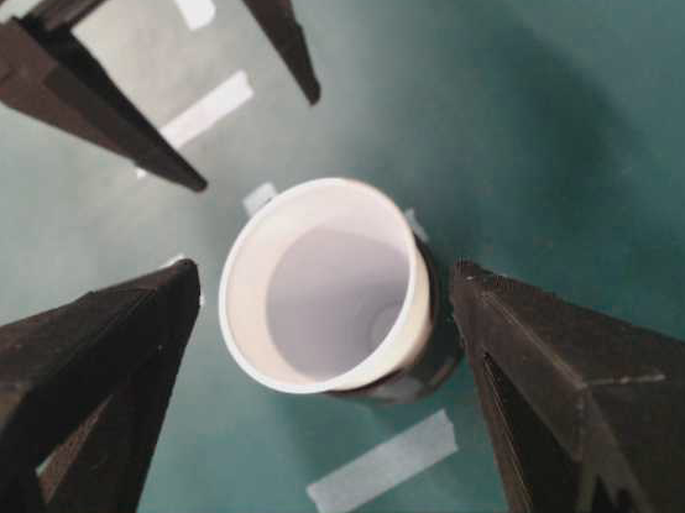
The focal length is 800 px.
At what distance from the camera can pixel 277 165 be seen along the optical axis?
412 millimetres

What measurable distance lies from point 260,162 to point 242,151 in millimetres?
13

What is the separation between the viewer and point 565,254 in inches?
13.85

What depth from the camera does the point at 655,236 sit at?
0.341m

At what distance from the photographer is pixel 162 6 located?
462mm

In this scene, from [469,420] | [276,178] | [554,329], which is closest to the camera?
[554,329]

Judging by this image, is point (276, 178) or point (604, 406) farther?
point (276, 178)

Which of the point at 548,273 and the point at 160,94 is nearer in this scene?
the point at 548,273

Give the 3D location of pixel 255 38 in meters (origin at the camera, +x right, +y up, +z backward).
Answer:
(-0.047, 0.118, -0.435)

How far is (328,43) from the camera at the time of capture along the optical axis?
16.52 inches

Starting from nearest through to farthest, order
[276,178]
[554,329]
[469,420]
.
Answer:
[554,329] < [469,420] < [276,178]

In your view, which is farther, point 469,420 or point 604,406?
point 469,420

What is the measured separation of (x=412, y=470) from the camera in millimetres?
350

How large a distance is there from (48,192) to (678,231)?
1.089 ft

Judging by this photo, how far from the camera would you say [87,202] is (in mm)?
446

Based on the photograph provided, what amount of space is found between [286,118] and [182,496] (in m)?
0.196

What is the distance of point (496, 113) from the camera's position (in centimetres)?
38.0

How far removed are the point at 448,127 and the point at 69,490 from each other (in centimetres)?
30.5

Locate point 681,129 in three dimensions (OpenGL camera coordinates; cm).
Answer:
(14.7, 5.5, -35.0)

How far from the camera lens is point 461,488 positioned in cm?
34.1

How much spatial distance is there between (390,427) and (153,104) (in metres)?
0.223

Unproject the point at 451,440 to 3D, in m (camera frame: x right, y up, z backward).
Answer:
(0.047, -0.079, -0.347)
